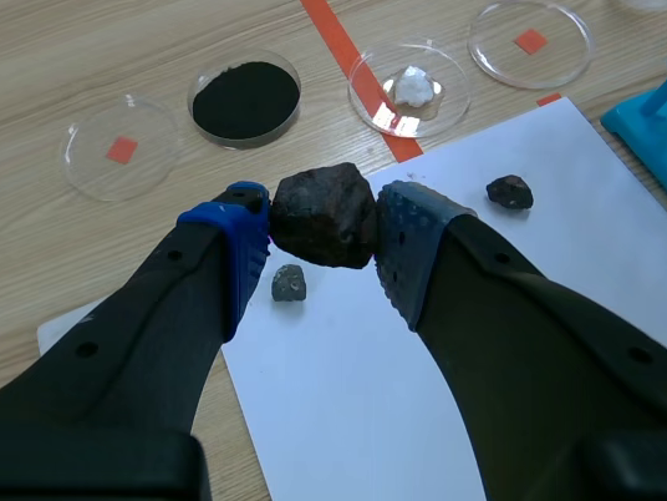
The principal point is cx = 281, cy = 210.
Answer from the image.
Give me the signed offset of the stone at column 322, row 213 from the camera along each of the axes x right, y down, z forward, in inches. (0.4, 0.0, 5.1)
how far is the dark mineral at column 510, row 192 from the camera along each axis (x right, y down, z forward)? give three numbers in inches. (5.7, -0.5, 12.2)
